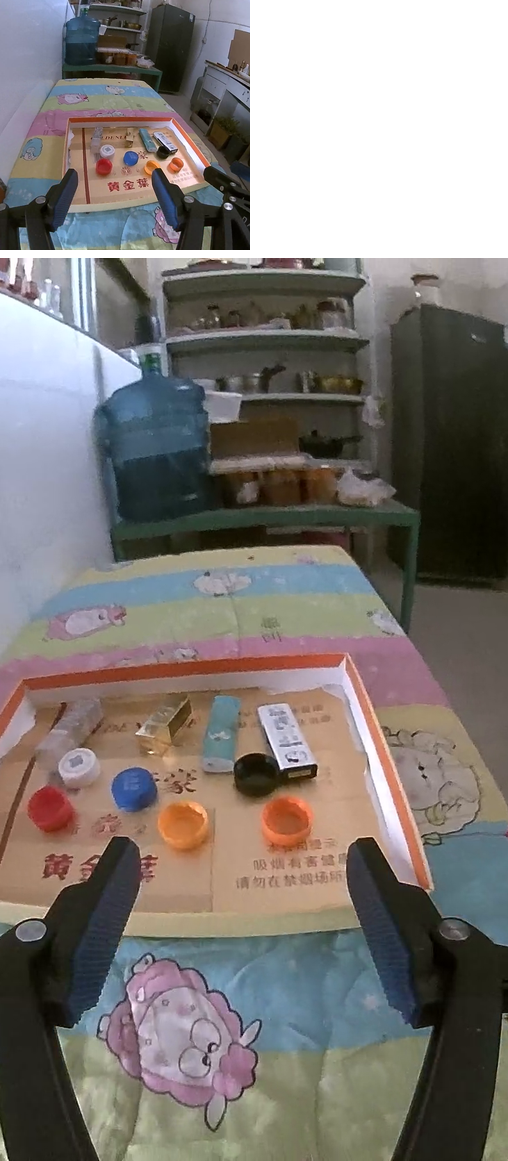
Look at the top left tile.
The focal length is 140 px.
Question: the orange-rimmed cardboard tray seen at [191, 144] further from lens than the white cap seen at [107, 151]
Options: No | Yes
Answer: Yes

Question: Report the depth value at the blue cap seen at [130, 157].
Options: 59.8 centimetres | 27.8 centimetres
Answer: 27.8 centimetres

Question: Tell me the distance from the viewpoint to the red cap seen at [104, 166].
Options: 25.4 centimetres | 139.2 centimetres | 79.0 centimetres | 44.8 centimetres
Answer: 25.4 centimetres

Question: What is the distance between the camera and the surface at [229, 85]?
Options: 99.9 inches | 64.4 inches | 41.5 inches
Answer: 41.5 inches

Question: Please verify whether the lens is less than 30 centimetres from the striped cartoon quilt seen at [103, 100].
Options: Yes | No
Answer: No

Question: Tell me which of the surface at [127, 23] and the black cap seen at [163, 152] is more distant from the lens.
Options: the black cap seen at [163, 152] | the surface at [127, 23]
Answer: the surface at [127, 23]

